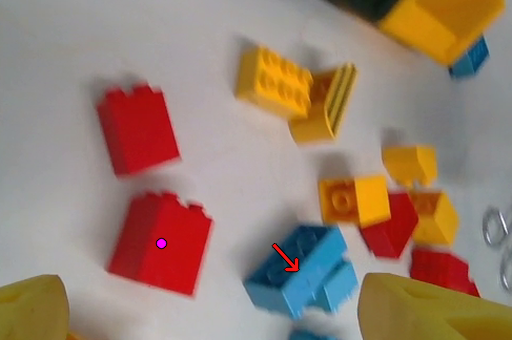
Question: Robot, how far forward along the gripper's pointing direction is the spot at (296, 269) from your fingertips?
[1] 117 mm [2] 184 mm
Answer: [1]

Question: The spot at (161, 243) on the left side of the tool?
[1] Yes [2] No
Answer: [1]

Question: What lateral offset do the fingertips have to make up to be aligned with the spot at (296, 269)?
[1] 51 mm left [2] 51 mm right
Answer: [2]

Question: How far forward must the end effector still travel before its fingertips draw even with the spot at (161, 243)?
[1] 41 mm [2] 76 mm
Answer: [2]

